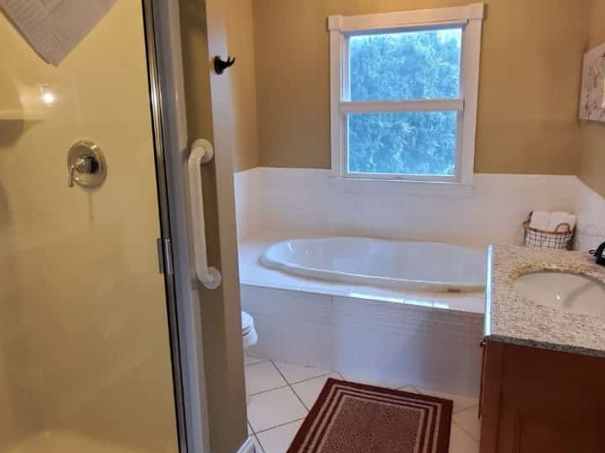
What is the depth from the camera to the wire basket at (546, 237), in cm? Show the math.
Opposite edges: (523, 232), (573, 237)
Real size across the line of sight: about 28.5 cm
Size in the image = sqrt((573 - 523)^2 + (237 - 232)^2) = 50 px
Focal length: about 510 px
Distance from the camera = focal length * real size / size in the image = 510 * 28.5 / 50 = 290.7 cm
